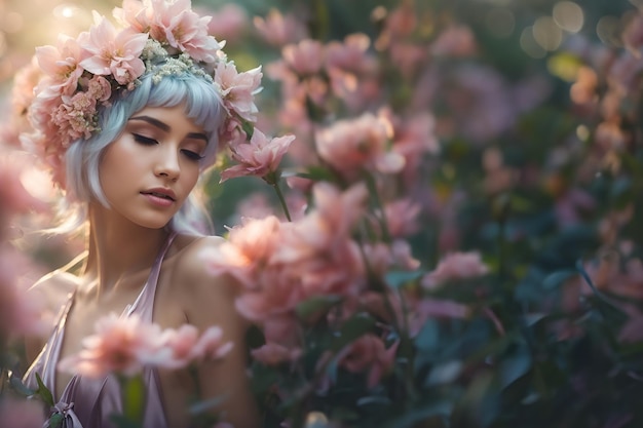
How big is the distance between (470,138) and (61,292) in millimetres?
825

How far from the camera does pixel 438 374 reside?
0.82 metres

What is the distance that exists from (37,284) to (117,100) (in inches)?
17.5

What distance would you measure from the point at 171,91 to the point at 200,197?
349 mm

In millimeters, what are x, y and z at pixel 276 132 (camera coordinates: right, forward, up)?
(-105, 1795, 190)

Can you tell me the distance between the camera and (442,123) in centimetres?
162

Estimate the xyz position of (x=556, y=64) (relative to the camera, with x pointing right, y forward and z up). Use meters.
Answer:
(0.45, 1.46, 0.29)

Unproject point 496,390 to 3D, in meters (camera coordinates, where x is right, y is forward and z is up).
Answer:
(0.18, 0.77, -0.18)

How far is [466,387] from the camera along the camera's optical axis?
85cm

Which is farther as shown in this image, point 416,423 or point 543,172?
point 543,172

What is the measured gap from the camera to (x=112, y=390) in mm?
1082

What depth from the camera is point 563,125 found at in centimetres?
140

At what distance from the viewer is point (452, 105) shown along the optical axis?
5.35ft

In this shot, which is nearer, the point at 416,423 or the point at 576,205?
the point at 416,423

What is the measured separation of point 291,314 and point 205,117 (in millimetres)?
410

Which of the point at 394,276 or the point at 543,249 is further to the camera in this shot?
the point at 543,249

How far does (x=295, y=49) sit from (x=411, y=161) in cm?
34

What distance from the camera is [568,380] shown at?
0.84m

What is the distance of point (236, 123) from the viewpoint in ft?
3.72

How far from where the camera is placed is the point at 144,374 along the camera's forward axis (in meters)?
1.07

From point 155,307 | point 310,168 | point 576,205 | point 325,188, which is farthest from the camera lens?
point 576,205

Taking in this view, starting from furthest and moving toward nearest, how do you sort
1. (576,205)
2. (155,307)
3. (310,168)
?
1. (576,205)
2. (155,307)
3. (310,168)

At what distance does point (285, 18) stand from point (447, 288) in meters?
0.99
